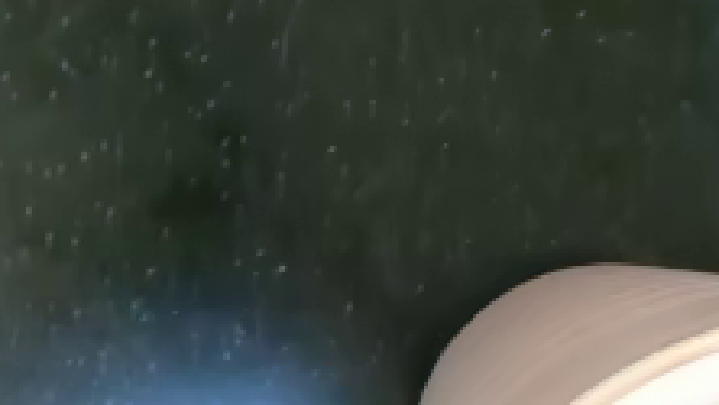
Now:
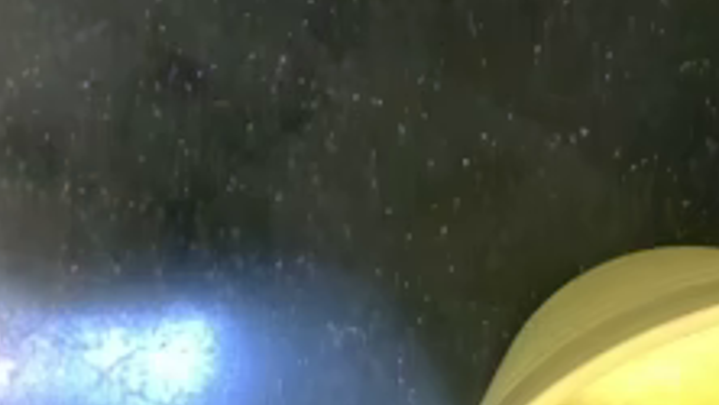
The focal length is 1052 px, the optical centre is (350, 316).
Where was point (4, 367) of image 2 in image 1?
out of view
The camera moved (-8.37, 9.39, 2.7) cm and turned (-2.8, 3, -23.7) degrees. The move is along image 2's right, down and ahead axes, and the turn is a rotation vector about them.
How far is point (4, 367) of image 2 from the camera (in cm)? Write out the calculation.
Same point in image 1: out of view, so can't triangulate
Depth ≈ 15.0 cm
